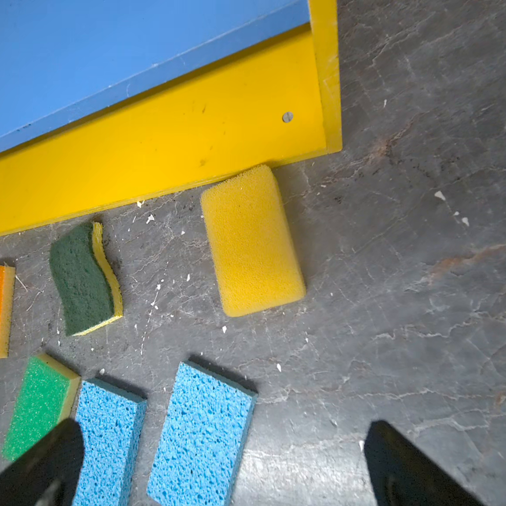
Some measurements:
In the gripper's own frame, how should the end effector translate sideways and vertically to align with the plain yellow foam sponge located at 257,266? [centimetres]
To line the gripper up with the plain yellow foam sponge located at 257,266 in its own frame, it should move 2.2 centimetres right and 2.6 centimetres down.
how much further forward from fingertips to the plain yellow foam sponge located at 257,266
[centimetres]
Looks like 16.1 centimetres.
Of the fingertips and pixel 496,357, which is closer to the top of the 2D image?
Pixel 496,357 is closer to the top edge than the fingertips.
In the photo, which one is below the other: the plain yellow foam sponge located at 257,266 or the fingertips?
In the photo, the fingertips are below the plain yellow foam sponge located at 257,266.
